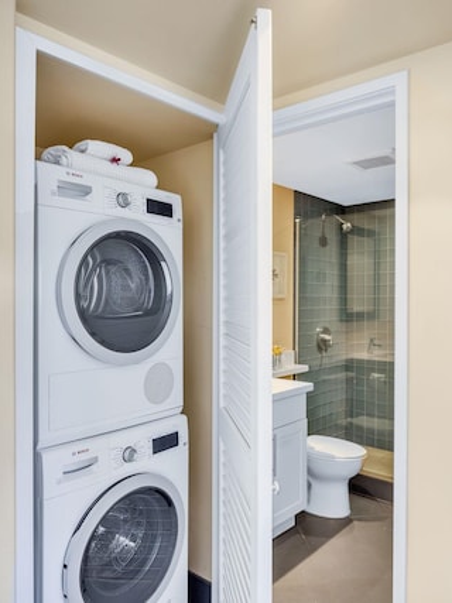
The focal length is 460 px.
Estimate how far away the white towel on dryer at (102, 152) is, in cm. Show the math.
Edges: (76, 142), (133, 160)
Actual size ≈ 22.1 cm
Size in the image = √((133 − 76)² + (160 − 142)²) = 60 px
Distance = focal length × actual size / size in the image = 460 × 22.1 / 60 = 169.4 cm
